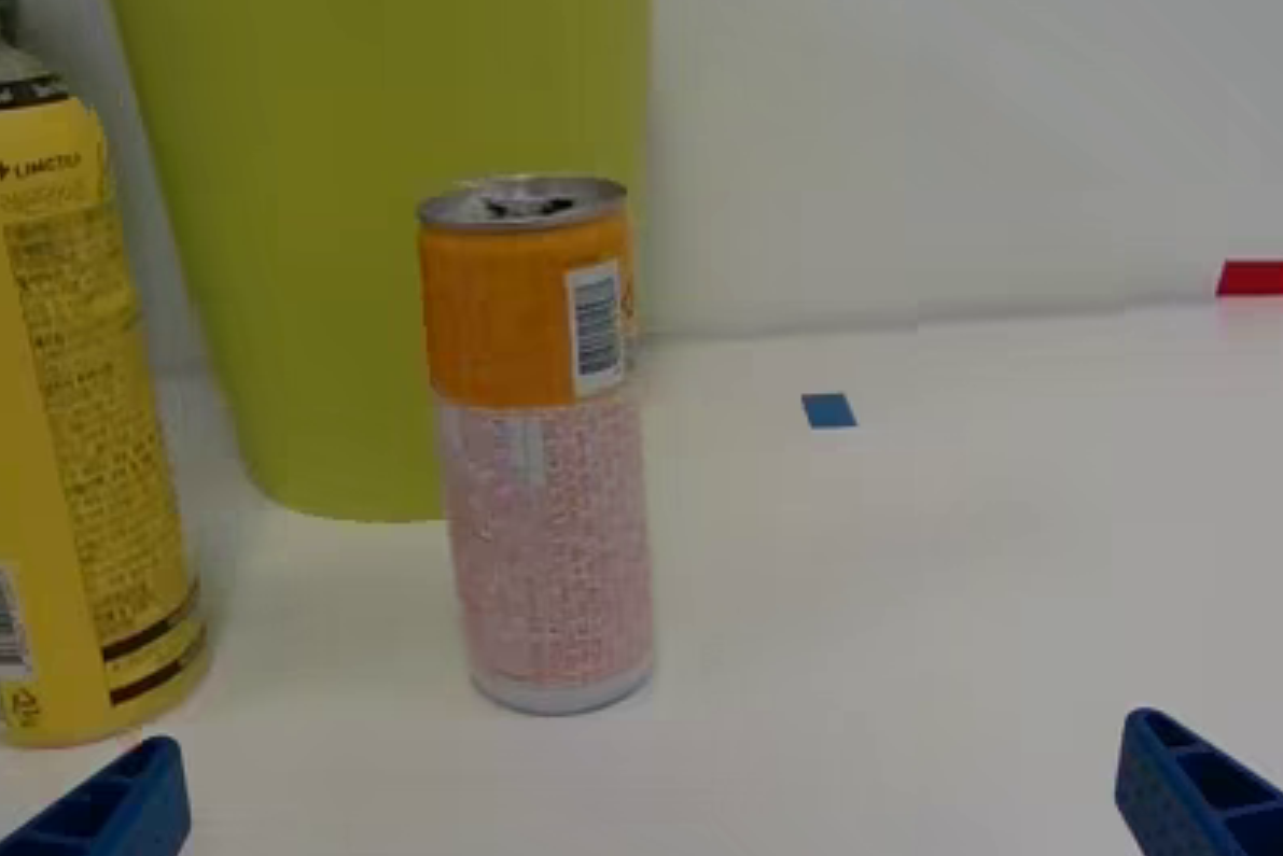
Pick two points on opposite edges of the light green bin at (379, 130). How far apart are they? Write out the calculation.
Actual span ≈ 16.5 cm
Edges: (159, 176), (644, 158)
Span in pixels = √((644 - 159)² + (176 - 158)²) = 485 px
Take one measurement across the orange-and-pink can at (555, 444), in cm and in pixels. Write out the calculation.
Actual span ≈ 4.9 cm
Edges: (440, 452), (640, 439)
Span in pixels = √((640 - 440)² + (452 - 439)²) = 200 px
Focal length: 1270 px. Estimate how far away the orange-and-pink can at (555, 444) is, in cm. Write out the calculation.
Depth = focal length · actual span / span in pixels = 1270 · 4.9 / 200 = 31.1 cm
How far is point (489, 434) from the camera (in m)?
0.302
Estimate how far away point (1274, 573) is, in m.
0.384
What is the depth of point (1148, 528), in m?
0.414
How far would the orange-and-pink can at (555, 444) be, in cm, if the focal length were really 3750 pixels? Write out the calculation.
Depth = focal length · actual span / span in pixels = 3750 · 4.9 / 200 = 91.9 cm
